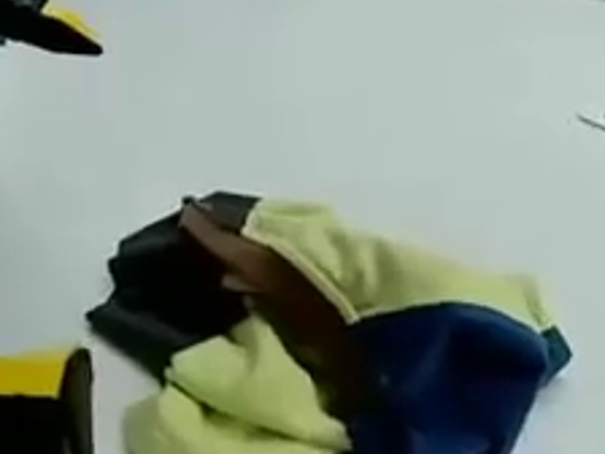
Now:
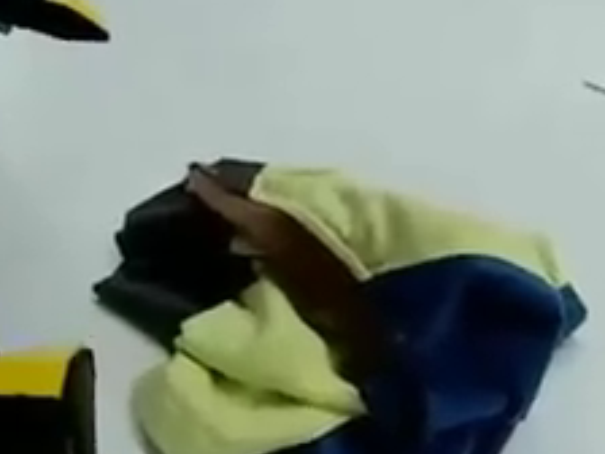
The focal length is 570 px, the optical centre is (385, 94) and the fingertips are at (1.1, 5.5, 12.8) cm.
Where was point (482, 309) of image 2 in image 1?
[466, 355]
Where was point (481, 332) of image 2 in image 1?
[465, 377]
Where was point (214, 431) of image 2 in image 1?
out of view
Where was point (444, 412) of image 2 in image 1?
[428, 452]
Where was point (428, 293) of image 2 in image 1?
[414, 337]
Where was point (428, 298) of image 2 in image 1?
[414, 342]
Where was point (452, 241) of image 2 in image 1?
[438, 288]
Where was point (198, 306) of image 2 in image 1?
[190, 339]
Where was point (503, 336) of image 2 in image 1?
[487, 381]
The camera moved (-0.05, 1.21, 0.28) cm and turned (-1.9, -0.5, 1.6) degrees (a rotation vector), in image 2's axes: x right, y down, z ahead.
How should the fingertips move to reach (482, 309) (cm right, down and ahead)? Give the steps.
Same point in image 1: (466, 355)
Lens distortion: too large to triangulate
Estimated depth ≈ 20.8 cm
Right of the camera ≈ 3.7 cm
Down from the camera ≈ 8.4 cm
Offset = (right, down, depth) - fingertips = (3.7, 8.4, 20.8) - (1.1, 5.5, 12.8) = (2.6, 2.9, 8.0) cm
Would closing now pinch that exact spot? no
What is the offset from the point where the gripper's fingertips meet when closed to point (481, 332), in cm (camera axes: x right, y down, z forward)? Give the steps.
Same point in image 1: (465, 377)
Lens distortion: too large to triangulate
Estimated depth ≈ 20.9 cm
Right of the camera ≈ 3.8 cm
Down from the camera ≈ 9.4 cm
Offset = (right, down, depth) - fingertips = (3.8, 9.4, 20.9) - (1.1, 5.5, 12.8) = (2.7, 3.9, 8.1) cm
Would closing now pinch that exact spot? no
